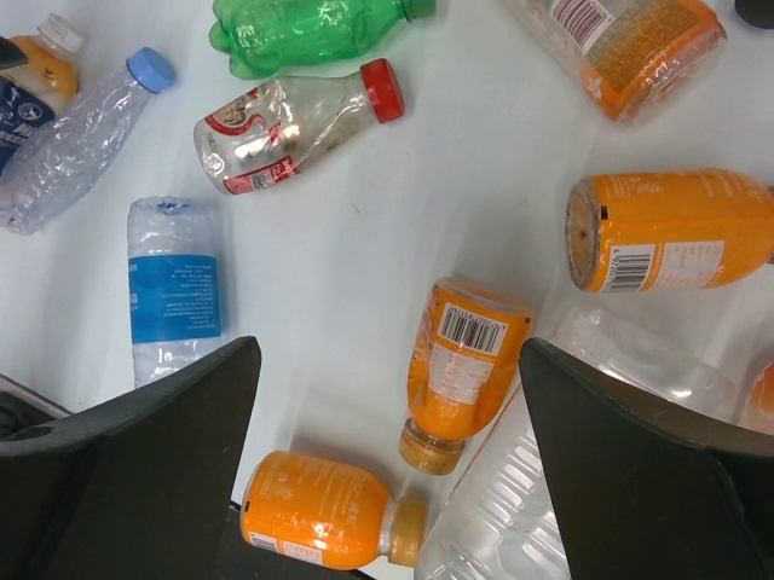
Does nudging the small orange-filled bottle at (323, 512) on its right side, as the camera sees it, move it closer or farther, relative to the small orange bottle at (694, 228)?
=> farther
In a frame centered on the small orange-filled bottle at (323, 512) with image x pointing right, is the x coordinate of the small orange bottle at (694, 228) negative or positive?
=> positive
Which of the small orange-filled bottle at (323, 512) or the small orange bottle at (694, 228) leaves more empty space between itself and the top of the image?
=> the small orange-filled bottle
